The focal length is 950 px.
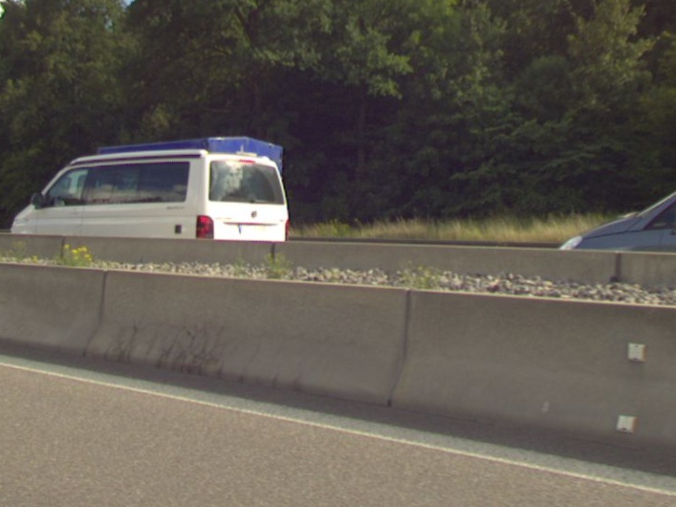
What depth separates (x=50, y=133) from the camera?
6984cm

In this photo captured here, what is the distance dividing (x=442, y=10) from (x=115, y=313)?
144 feet

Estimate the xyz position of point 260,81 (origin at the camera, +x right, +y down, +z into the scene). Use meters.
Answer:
(-4.54, -9.73, 54.77)

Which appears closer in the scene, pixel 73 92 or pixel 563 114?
pixel 563 114

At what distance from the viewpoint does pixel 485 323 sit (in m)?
6.49

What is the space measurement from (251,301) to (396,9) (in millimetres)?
47073

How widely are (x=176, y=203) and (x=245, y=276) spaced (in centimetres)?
419

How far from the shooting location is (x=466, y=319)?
6.60 m

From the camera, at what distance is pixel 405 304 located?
6867 mm

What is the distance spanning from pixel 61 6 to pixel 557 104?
128ft

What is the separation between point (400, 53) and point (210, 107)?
1167cm

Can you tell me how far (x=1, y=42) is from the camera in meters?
71.6

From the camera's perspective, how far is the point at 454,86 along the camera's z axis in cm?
5019

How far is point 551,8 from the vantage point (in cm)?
6354

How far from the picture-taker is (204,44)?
54.3m

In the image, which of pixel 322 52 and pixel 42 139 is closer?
pixel 322 52

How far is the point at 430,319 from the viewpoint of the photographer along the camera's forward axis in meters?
6.76

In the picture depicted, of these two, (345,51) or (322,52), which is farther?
(322,52)

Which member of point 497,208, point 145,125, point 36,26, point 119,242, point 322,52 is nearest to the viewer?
point 119,242

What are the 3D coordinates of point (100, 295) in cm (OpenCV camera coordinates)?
(-227, 38, 904)

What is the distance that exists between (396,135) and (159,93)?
49.6 feet

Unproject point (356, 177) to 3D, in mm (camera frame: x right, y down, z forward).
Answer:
(60, -251, 3216)

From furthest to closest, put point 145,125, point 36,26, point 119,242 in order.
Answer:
point 36,26 → point 145,125 → point 119,242
